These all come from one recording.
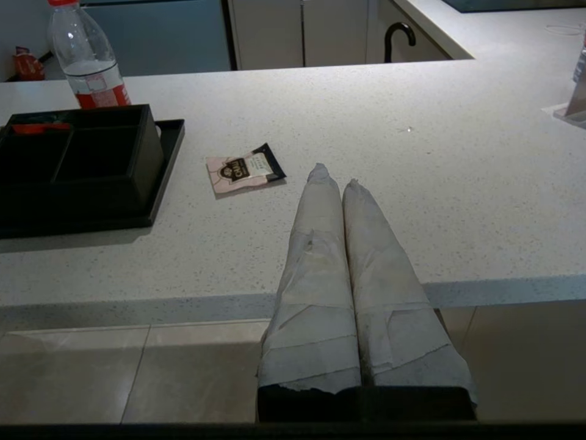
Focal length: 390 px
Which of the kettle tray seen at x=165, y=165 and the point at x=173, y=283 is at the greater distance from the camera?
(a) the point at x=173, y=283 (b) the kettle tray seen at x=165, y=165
b
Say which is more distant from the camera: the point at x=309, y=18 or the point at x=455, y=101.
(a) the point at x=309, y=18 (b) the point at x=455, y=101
a
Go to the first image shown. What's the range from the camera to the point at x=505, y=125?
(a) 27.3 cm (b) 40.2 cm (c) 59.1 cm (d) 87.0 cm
c
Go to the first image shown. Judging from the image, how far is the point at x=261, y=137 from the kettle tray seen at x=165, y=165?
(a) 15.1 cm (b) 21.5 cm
a
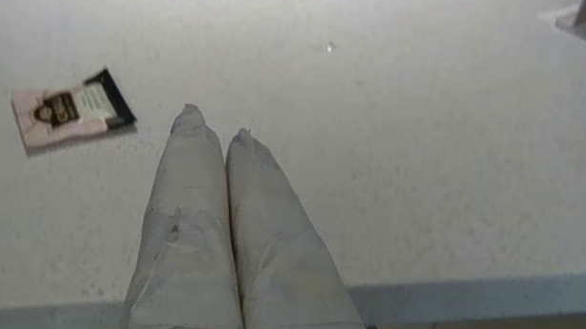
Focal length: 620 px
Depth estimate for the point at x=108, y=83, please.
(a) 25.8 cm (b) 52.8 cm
b
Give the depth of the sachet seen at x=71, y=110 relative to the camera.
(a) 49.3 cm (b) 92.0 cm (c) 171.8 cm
a
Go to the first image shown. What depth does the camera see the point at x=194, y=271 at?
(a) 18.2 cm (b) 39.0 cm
b
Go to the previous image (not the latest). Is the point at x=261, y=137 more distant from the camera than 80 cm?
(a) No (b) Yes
a
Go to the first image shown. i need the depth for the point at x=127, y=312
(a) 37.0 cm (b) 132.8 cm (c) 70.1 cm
a
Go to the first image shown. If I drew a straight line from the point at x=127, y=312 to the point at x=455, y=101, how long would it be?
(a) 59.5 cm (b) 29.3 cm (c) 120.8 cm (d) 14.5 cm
a
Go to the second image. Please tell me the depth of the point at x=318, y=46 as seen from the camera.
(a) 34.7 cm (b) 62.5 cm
b
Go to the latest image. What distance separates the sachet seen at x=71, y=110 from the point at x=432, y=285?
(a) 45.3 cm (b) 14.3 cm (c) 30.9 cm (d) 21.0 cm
c
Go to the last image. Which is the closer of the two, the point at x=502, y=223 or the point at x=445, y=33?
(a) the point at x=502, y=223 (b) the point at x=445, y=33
a
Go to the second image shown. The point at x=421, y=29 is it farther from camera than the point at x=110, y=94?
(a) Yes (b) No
a
